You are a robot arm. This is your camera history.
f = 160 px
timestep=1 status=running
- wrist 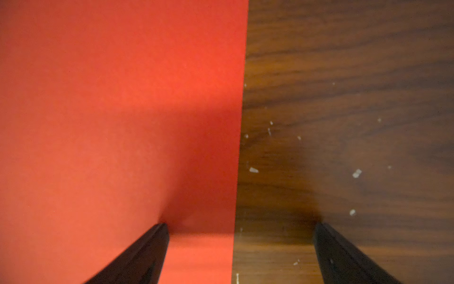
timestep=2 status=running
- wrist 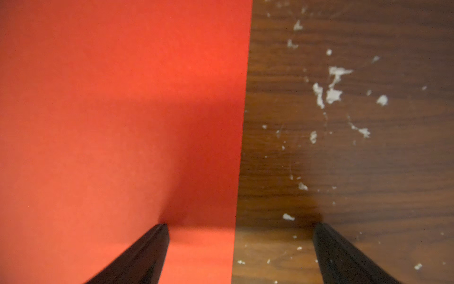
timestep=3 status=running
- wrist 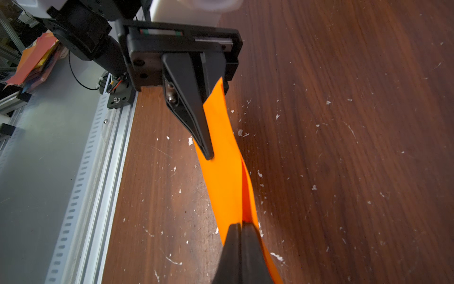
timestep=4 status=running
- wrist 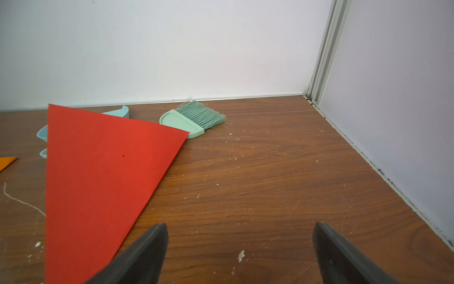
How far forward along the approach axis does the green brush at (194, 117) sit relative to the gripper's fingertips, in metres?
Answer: 0.297
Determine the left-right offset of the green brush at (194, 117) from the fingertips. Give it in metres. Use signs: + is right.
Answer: -0.097
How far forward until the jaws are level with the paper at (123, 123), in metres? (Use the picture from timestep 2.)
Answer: 0.010
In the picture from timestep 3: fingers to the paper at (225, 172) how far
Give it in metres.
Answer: 0.034
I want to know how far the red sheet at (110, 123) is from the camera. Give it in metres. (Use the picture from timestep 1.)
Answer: 0.078
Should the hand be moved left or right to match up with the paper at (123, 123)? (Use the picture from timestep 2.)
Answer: left
